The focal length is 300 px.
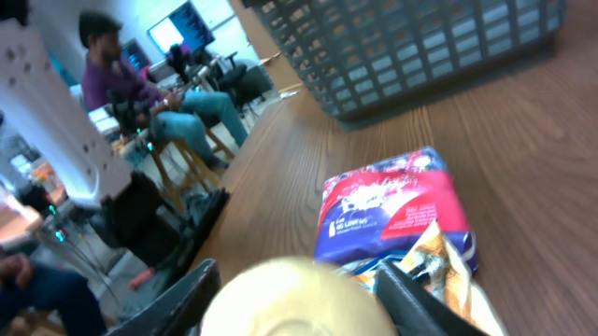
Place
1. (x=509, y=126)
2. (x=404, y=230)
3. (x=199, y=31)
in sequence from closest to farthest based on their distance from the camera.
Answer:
(x=404, y=230), (x=509, y=126), (x=199, y=31)

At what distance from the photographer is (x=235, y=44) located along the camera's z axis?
373.7 cm

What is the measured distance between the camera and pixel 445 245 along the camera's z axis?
0.727ft

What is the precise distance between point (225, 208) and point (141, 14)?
11.821 feet

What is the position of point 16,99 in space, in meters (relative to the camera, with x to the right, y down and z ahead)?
(-0.258, -0.062, 0.276)

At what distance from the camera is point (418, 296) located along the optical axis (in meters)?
0.069

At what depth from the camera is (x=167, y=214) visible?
17.59 inches

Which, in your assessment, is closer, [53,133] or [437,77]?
[53,133]

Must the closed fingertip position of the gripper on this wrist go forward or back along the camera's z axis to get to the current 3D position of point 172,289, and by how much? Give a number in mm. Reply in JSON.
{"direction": "back", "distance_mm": 22}

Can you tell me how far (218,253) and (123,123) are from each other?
5.858 ft

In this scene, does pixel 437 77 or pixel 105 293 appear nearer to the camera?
pixel 437 77

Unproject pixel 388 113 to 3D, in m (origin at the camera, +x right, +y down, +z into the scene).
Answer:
(0.153, -0.089, 0.505)

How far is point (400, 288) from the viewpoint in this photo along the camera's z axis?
7.5 centimetres

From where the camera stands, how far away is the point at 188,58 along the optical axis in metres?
2.803

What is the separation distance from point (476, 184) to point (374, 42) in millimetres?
226

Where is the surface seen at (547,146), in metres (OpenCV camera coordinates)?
(0.271, -0.022, 0.324)

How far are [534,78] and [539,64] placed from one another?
0.042 meters

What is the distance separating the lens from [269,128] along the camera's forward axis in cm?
77.6

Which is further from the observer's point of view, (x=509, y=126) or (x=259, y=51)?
(x=259, y=51)

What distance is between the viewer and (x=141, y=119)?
192.7 cm

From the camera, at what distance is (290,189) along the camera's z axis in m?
0.498

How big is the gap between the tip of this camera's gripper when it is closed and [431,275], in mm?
156

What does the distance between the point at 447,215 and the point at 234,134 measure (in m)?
2.229

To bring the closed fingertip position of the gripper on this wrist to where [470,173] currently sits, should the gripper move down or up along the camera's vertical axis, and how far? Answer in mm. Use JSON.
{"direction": "up", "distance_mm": 27}

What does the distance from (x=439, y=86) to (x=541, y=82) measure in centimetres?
12.8

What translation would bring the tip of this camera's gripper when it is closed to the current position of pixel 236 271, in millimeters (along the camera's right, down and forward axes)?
(-78, 103, 304)

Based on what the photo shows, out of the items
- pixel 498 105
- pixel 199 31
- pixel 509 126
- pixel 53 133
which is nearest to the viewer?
pixel 53 133
